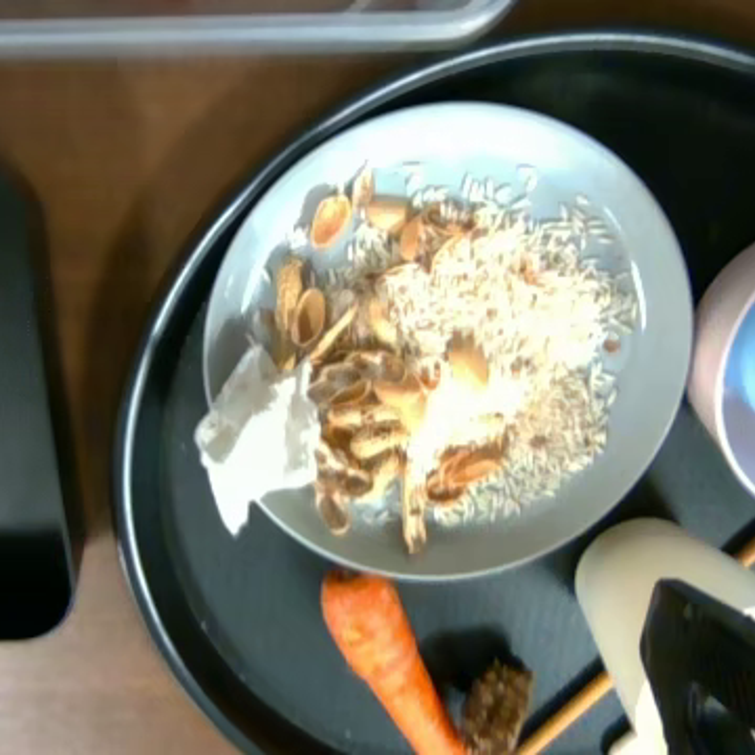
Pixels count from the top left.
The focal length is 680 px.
If this photo were flipped left to right, which half would the part of the plate @ (651, 250) appear in, right or left? Left.
Swinging the camera to the left, is the white wad @ (246, 439) lost from view later or earlier than the middle of the current shot? Later.
